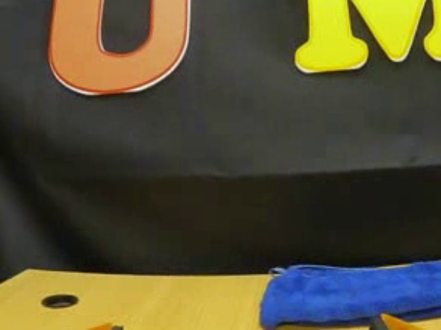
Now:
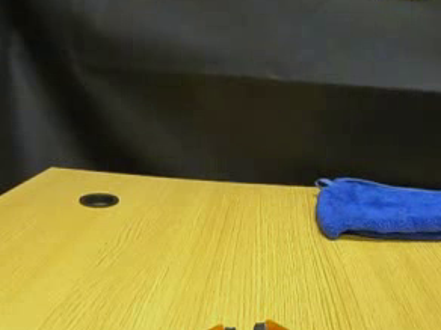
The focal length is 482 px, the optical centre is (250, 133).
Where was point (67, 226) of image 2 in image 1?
[24, 326]
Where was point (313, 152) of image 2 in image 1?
[272, 240]
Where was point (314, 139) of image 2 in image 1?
[272, 227]
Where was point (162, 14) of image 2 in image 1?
[110, 121]
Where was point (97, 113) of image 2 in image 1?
[66, 220]
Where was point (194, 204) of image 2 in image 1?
[149, 301]
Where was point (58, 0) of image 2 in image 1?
[17, 110]
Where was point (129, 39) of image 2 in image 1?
[83, 144]
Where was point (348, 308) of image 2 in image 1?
out of view
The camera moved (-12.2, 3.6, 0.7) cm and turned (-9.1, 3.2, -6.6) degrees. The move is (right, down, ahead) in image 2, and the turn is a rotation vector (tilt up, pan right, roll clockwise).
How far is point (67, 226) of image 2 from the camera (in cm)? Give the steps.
In image 1: (24, 326)
Lens distortion: too large to triangulate
Depth by eye ≈ 50.6 cm
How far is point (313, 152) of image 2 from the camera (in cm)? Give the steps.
In image 1: (272, 240)
Lens distortion: too large to triangulate
Depth by eye ≈ 72.9 cm
